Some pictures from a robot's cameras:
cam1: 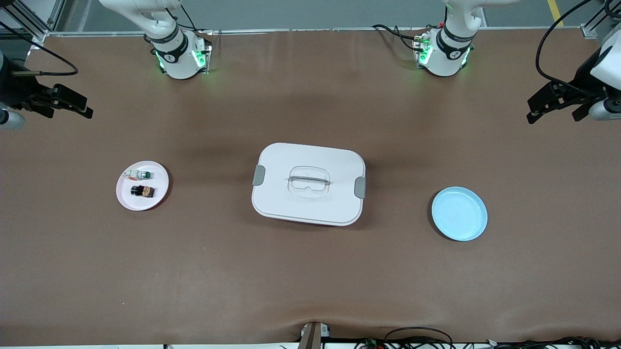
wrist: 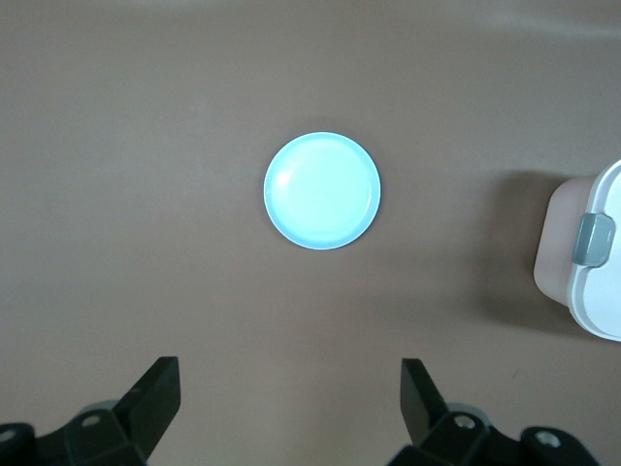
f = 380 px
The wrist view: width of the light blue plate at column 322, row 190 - 7in
